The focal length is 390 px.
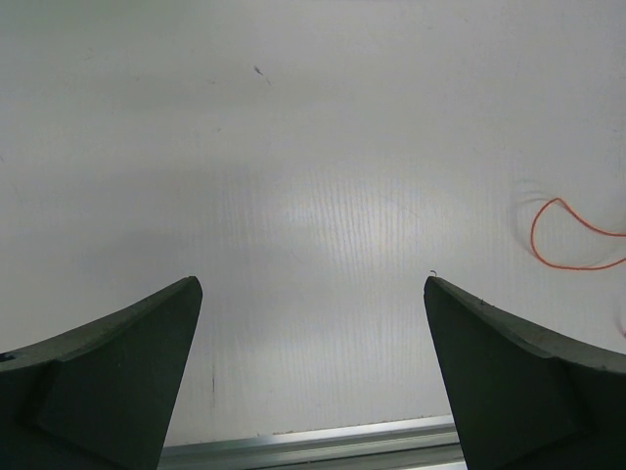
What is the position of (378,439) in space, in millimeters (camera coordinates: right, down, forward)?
(61, 155, 305)

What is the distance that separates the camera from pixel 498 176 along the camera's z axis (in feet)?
0.977

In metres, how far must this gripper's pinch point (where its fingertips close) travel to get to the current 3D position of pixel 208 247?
0.148

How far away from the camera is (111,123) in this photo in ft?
0.886

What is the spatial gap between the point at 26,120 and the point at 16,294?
0.397 feet

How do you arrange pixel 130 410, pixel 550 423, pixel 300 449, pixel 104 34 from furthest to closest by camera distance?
pixel 300 449
pixel 104 34
pixel 130 410
pixel 550 423

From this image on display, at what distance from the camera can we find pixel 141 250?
0.275 metres

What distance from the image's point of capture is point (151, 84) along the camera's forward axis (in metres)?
0.271

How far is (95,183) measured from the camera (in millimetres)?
270

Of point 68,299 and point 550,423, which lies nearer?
point 550,423

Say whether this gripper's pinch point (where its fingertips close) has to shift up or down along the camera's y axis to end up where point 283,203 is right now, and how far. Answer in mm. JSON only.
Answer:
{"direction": "up", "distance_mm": 49}

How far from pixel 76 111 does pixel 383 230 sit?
237mm

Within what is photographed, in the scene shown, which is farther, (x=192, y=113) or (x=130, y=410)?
(x=192, y=113)

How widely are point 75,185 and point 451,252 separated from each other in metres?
0.283

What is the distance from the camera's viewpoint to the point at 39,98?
265 millimetres

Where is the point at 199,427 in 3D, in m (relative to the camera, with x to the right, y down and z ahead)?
(-0.078, 0.136, 0.287)

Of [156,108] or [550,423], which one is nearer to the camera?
[550,423]

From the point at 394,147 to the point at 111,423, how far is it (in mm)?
259

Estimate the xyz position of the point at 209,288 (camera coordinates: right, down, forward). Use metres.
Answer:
(-0.069, 0.031, 0.282)

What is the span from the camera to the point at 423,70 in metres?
0.288

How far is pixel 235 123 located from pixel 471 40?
0.196 meters

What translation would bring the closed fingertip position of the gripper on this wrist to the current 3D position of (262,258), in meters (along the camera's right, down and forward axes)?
(-0.029, -0.008, 0.135)

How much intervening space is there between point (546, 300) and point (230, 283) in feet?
0.849

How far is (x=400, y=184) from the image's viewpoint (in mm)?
291

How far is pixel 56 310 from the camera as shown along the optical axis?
0.890ft

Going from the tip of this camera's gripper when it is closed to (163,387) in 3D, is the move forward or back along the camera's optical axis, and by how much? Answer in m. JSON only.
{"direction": "back", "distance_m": 0.035}

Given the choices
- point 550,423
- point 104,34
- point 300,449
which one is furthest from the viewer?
point 300,449
